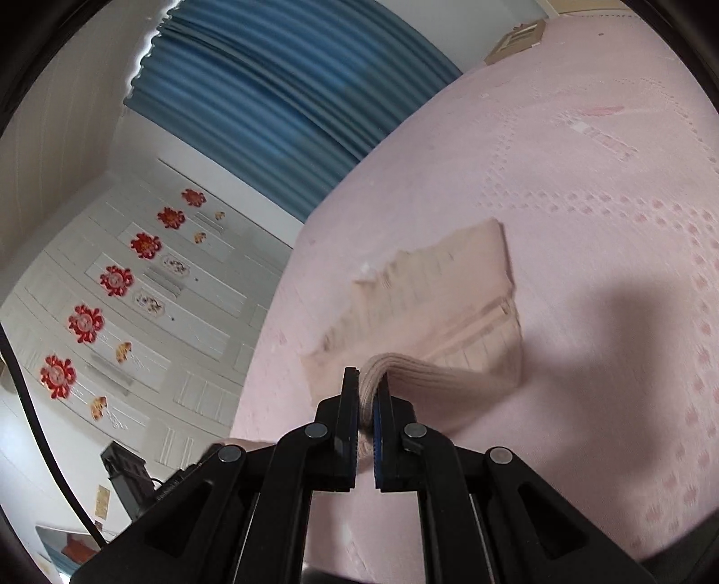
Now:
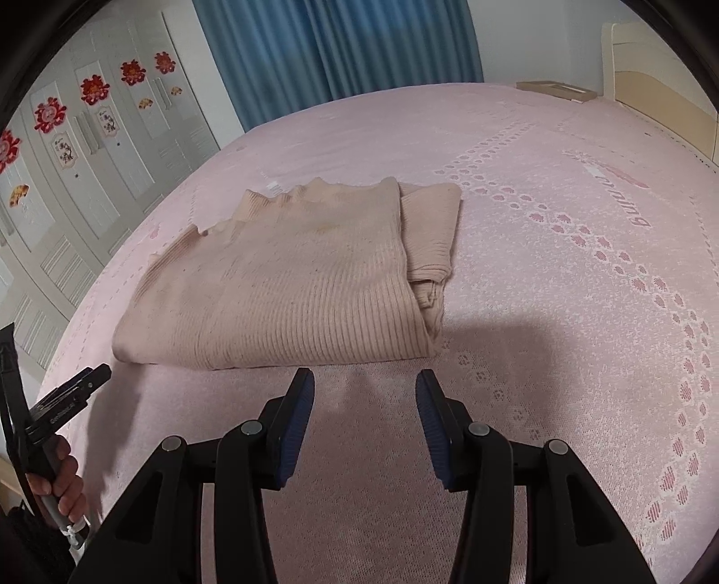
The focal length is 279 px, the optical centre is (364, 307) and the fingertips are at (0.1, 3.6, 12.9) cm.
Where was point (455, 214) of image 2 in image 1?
[501, 239]
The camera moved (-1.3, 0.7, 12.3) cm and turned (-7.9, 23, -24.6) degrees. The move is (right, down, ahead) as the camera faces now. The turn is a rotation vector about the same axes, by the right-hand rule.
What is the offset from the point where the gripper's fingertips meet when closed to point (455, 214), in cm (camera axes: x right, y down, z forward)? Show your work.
Match in image 1: (501, 239)
Lens distortion: too large to triangulate
Depth ≈ 23.1 cm
Right of the camera ≈ 8.2 cm
Down from the camera ≈ -8.3 cm
Offset = (right, down, depth) - fingertips = (8.2, -8.3, 23.1) - (0.1, 3.6, 12.9) = (8.1, -11.9, 10.2) cm
Would closing now pinch that exact spot? no
